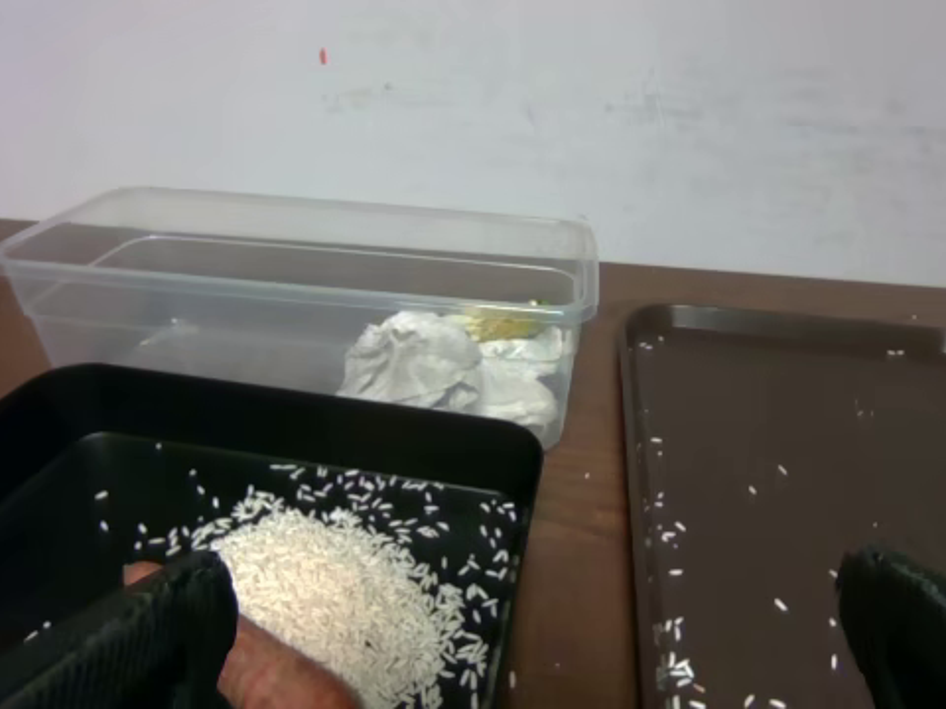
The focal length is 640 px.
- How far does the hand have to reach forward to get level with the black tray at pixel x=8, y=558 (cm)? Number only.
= 14.2
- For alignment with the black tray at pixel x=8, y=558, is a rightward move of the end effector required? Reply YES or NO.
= NO.
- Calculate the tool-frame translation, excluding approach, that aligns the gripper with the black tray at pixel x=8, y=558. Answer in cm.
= left 23.3, down 13.3
